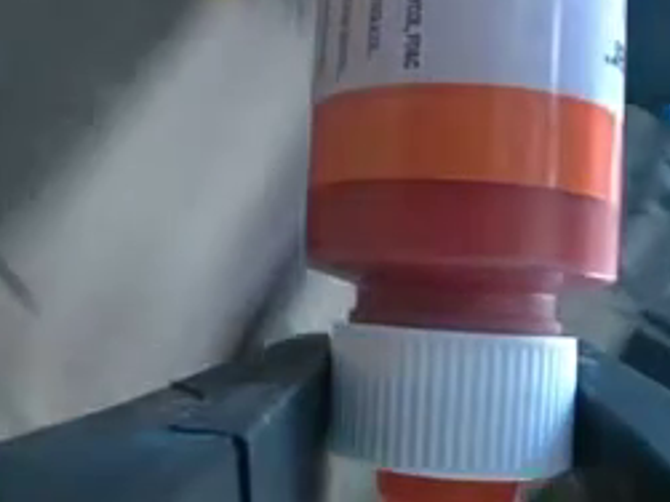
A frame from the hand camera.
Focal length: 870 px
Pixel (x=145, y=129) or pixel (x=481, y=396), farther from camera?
pixel (x=145, y=129)
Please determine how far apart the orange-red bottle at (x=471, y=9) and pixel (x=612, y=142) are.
about 23 mm
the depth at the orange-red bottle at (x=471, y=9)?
about 91 mm
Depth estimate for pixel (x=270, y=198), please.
about 395 mm
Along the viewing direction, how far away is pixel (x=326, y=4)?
about 102 mm
